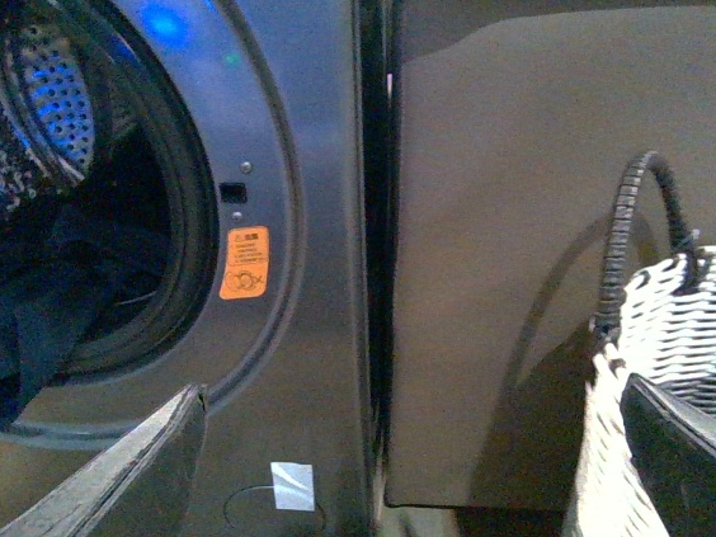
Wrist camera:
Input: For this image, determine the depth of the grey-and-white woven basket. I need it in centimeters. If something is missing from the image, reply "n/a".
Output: Around 39.5 centimeters.
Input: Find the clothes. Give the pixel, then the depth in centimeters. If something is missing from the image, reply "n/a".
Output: 23,329, 39.8 centimeters
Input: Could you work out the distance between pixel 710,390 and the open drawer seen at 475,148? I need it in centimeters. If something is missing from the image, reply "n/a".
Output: n/a
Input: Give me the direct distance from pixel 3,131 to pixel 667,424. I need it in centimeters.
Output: Around 84.1 centimeters.
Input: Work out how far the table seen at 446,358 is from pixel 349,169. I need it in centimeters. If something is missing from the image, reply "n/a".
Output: n/a
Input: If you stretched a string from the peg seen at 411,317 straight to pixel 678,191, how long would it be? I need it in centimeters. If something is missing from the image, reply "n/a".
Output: n/a
